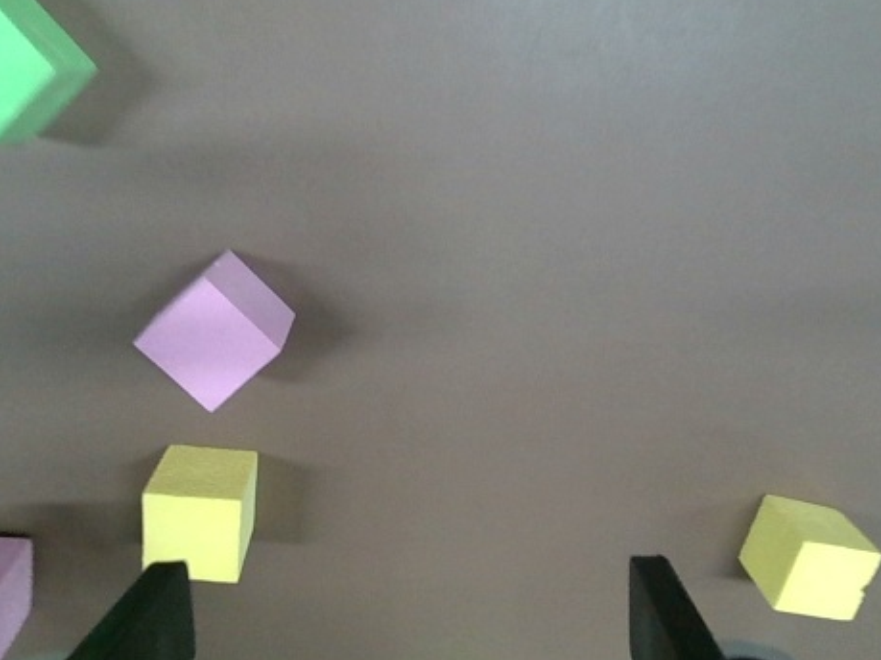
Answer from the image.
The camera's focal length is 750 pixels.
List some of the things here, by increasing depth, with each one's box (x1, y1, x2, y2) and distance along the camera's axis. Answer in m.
purple cube: [134, 251, 296, 412], 0.423 m
yellow cube: [142, 445, 259, 583], 0.456 m

